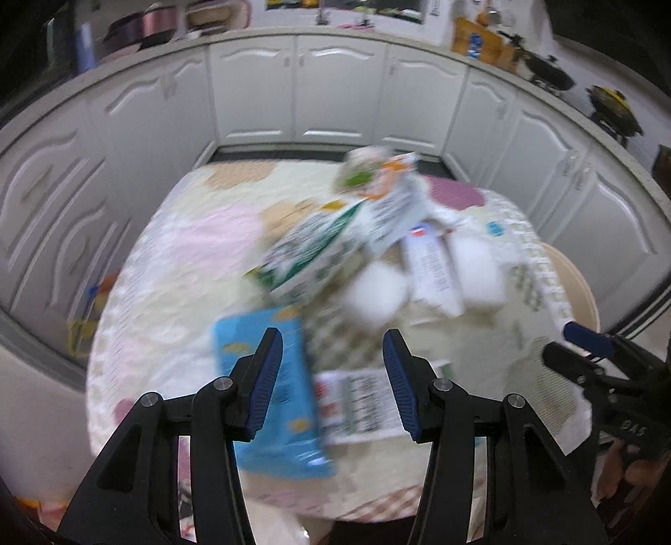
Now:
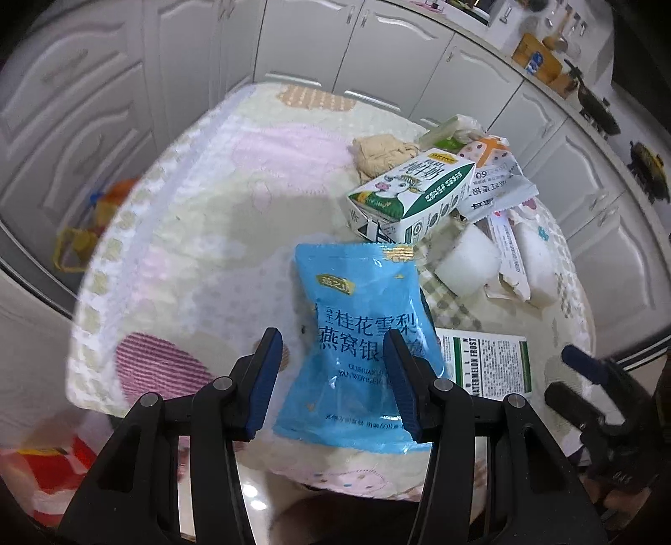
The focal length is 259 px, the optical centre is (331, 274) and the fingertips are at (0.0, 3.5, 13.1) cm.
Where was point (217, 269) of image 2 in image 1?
[169, 349]
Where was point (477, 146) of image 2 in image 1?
[379, 175]
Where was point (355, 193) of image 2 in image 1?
[250, 270]
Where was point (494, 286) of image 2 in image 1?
[418, 312]
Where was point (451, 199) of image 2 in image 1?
[341, 247]
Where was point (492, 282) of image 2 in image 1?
[408, 310]
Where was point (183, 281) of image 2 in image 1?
[149, 360]
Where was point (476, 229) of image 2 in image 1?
[377, 265]
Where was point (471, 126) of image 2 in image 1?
[372, 156]
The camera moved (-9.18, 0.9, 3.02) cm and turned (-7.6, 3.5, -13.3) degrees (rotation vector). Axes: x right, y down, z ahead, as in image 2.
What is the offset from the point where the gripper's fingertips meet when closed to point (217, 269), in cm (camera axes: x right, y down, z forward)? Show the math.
In image 1: (169, 349)
Lens distortion: too large to triangulate
Depth by eye: about 15.5 cm
Right of the camera: about -7.3 cm
Down from the camera: about -0.3 cm
Offset = (right, down, depth) - fingertips = (-7.3, -0.3, 15.5) - (0.0, 3.5, 13.1) = (-7.3, -3.8, 2.4) cm
Between the fingers? no
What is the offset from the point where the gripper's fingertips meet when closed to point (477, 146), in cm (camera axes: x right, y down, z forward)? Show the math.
In image 1: (379, 175)
Lens distortion: too large to triangulate
Depth by eye: about 22.3 cm
Right of the camera: about 15.7 cm
Down from the camera: about -13.8 cm
Offset = (right, down, depth) - fingertips = (15.7, -13.8, 22.3) - (0.0, 3.5, 13.1) = (15.7, -17.3, 9.2) cm
Between the fingers? no
